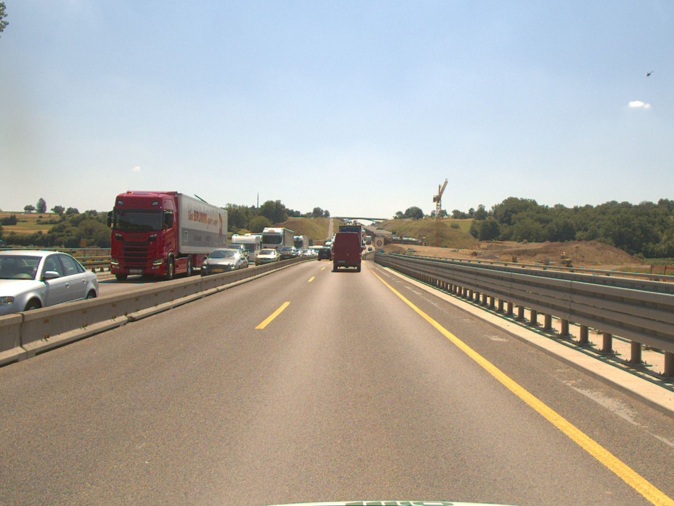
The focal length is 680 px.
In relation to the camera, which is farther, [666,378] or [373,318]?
[373,318]

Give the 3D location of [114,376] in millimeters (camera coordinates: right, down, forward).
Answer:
(-2699, 1422, 8370)

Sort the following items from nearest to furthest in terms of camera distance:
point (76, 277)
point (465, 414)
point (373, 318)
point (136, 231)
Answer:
point (465, 414) → point (76, 277) → point (373, 318) → point (136, 231)

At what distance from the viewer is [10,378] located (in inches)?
322

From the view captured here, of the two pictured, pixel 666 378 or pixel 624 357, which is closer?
pixel 666 378

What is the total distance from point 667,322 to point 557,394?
1.63 metres

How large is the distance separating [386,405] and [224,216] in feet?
132

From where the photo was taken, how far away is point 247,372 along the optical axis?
28.1 ft

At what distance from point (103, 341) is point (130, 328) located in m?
1.81

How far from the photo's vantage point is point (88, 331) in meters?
11.7

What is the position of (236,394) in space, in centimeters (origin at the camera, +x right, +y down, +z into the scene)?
(-106, 144, 728)

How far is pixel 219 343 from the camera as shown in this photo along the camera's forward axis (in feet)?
37.1

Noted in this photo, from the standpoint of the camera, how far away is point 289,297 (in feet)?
72.8

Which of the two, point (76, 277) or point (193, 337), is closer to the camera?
point (193, 337)

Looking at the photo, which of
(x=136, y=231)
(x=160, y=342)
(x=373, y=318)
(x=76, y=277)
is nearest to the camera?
(x=160, y=342)

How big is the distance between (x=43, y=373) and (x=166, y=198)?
2391 cm

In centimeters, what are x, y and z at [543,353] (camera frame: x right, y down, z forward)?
(322, 150, 1051)

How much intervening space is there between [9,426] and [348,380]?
11.9 feet

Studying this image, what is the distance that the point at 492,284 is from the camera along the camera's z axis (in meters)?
17.1

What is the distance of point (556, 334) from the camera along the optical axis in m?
12.2

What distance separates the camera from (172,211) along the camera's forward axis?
3259 cm

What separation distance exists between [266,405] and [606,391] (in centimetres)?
389

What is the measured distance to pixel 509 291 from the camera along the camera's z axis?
15.2 metres
